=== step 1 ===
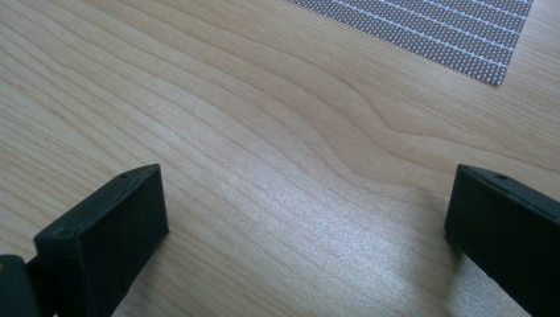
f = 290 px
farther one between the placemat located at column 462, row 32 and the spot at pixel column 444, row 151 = the placemat located at column 462, row 32
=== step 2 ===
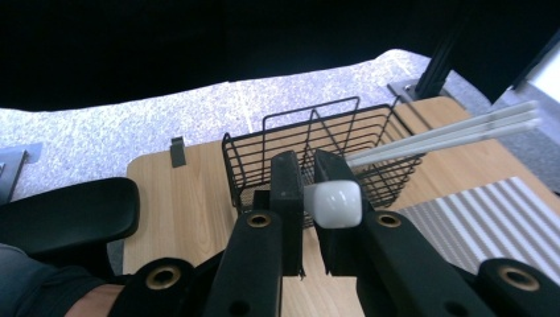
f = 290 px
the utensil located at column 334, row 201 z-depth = 72 millimeters
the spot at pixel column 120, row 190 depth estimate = 384 millimeters
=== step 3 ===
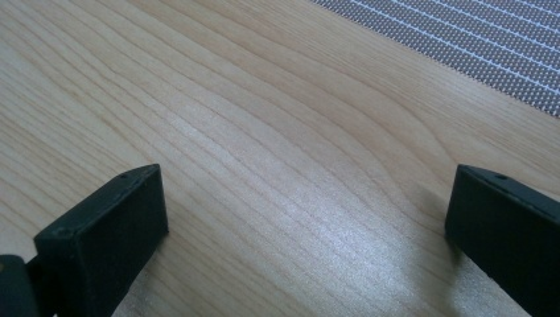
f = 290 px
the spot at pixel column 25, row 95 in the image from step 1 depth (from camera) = 122 millimeters
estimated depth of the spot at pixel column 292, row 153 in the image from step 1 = 109 millimeters
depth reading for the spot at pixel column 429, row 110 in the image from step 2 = 532 millimeters
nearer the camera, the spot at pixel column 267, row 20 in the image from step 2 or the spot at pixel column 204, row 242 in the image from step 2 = the spot at pixel column 204, row 242 in the image from step 2
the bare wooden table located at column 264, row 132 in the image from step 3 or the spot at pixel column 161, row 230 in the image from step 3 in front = the spot at pixel column 161, row 230 in the image from step 3
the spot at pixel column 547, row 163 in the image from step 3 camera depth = 106 millimeters
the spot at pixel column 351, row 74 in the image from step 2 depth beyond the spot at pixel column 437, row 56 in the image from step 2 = 312 millimeters
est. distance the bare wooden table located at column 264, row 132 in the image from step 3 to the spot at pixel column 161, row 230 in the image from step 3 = 51 millimeters
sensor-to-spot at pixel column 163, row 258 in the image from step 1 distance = 92 millimeters
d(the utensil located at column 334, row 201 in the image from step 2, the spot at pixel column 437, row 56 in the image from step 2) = 1539 millimeters
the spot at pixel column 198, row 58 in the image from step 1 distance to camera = 130 millimeters
